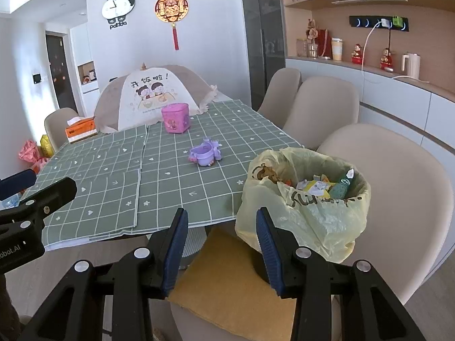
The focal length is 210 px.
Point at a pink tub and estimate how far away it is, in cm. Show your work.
Pixel: (175, 114)
Endpoints: (174, 103), (177, 133)
Apparent size = √((177 - 174)² + (133 - 103)²) = 30 px
Real size ≈ 10.3 cm
Distance from the camera = focal length · real size / apparent size = 210 · 10.3 / 30 = 72.1 cm
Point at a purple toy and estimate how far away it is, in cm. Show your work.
Pixel: (203, 159)
Endpoints: (194, 162), (218, 144)
Apparent size = √((218 - 194)² + (162 - 144)²) = 30 px
Real size ≈ 7.2 cm
Distance from the camera = focal length · real size / apparent size = 210 · 7.2 / 30 = 50.4 cm
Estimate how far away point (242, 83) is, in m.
2.487
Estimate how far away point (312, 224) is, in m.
0.281
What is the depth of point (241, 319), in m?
0.374
